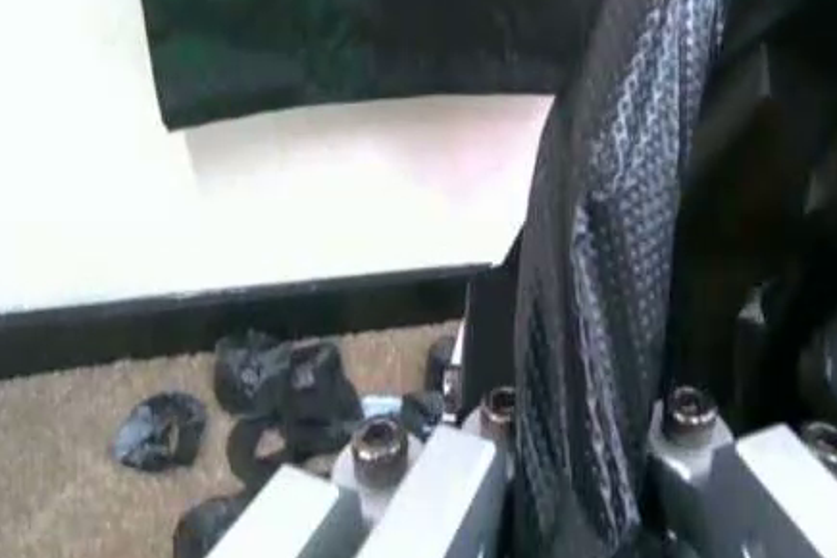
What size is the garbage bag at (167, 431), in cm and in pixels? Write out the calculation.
Real size ≈ 6.2 cm
Opposite edges: (118, 431), (202, 431)
Size in the image = 202 - 118 = 84 px
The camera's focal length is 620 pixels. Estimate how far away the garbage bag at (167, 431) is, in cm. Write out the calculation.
Distance from the camera = focal length · real size / size in the image = 620 · 6.2 / 84 = 45.8 cm
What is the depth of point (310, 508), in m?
0.08
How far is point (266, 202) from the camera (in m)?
0.47
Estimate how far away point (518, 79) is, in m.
0.43
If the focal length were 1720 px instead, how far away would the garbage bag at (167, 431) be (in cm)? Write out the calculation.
Distance from the camera = focal length · real size / size in the image = 1720 · 6.2 / 84 = 127.0 cm
